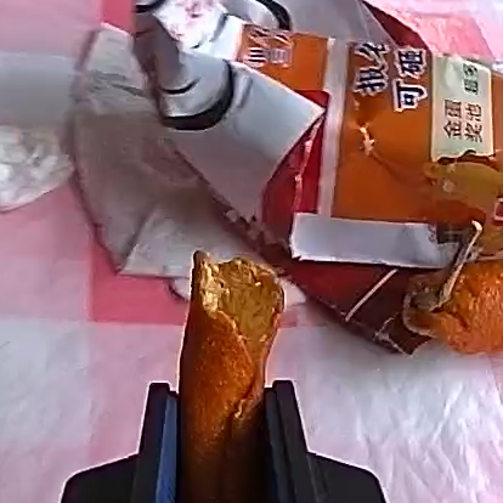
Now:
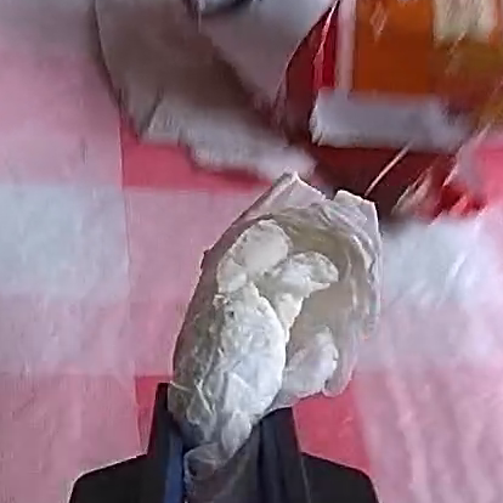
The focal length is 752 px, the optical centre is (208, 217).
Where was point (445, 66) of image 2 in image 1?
[440, 184]
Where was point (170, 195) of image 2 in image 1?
[140, 329]
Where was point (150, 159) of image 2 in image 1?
[123, 291]
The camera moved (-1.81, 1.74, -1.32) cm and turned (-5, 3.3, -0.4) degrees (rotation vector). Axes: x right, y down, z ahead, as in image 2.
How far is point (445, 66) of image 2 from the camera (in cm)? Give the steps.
Same point in image 1: (440, 184)
Lens distortion: too large to triangulate
Depth by eye: about 19.4 cm
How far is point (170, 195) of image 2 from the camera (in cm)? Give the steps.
Same point in image 1: (140, 329)
Lens distortion: small
With the camera's turn undone = (140, 329) rotated by (5, -3.3, 0.4) degrees = (96, 263)
Disparity in x = 96 - 170 = -74 px
Pixels from centre = 96 - 208 = -112 px
Depth = (focal length * move right - pixels from centre * move ahead) / disparity = (752 * (-1.81) - (-112) * (-1.32)) / (-74) = (-1361.12 - 147.84) / (-74) = -1508.96 / (-74) = 20.4 cm
